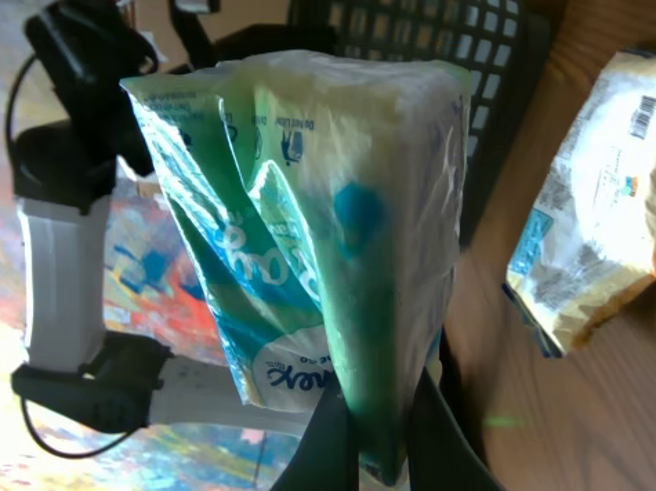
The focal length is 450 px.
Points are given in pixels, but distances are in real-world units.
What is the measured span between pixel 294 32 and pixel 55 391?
41.9 cm

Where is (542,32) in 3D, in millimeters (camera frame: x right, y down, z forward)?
(230, -230, 459)

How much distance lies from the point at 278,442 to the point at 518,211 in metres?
1.25

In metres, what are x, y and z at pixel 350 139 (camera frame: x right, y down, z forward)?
(0.003, -0.015, 0.065)

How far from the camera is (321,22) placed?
0.43 metres

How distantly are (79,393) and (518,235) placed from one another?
1.582ft

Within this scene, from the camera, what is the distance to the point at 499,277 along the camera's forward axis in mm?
506

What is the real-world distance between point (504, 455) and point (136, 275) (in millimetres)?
970

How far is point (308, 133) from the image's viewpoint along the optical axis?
0.07 metres

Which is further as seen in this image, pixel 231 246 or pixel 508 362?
pixel 508 362

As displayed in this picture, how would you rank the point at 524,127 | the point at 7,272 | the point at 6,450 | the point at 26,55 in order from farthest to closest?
the point at 6,450, the point at 7,272, the point at 26,55, the point at 524,127

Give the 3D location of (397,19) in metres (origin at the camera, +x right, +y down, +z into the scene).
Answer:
(0.069, -0.225, 0.439)

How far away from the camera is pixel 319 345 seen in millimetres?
96

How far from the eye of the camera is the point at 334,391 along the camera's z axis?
8.1cm

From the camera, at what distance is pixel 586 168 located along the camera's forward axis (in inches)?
12.16

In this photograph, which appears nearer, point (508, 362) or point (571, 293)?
point (571, 293)

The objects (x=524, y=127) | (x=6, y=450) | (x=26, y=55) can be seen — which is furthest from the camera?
(x=6, y=450)

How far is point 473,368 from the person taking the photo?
0.55 metres

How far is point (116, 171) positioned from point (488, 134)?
0.39 m

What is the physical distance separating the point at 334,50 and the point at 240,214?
0.40 metres

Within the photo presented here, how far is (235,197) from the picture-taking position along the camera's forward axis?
0.09 m

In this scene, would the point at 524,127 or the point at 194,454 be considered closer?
the point at 524,127

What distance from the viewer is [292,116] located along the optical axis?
70 millimetres
